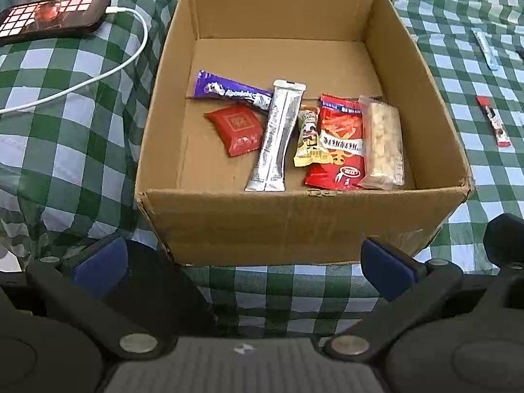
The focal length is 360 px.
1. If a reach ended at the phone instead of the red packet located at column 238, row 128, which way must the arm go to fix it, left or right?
right
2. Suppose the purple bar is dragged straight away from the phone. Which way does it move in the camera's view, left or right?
right
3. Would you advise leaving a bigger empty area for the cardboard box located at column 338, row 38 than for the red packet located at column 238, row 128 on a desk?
yes
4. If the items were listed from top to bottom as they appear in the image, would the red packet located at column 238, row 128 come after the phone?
yes
